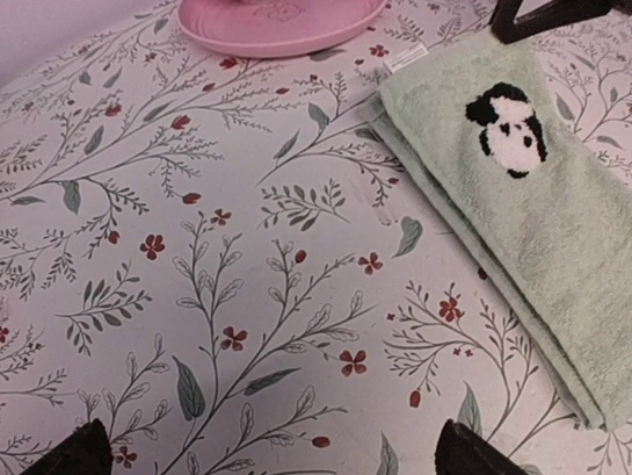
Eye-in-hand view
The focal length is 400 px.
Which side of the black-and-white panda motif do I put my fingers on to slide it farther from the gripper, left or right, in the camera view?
left
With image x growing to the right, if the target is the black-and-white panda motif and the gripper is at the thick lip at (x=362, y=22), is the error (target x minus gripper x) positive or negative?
positive
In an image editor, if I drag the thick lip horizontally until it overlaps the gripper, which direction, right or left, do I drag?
left
